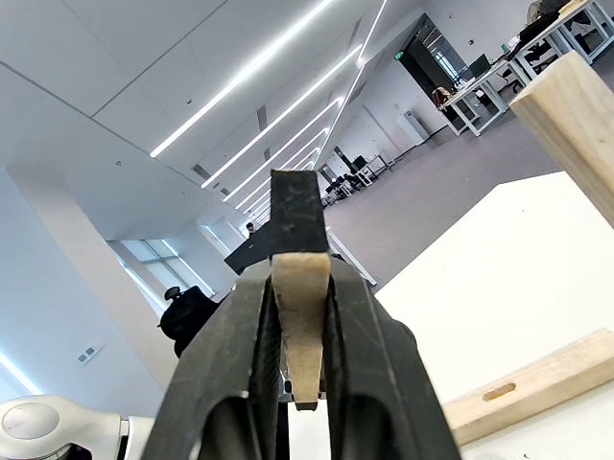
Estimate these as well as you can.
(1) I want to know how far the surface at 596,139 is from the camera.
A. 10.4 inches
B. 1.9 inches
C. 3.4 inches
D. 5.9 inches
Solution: D.
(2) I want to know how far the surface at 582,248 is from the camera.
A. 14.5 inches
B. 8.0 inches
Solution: A.
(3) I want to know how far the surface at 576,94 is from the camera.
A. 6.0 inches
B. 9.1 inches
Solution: A.
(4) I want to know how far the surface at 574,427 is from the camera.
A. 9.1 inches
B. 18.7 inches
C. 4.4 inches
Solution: A.
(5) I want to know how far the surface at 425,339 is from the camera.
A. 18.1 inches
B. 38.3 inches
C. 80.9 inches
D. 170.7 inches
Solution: A.
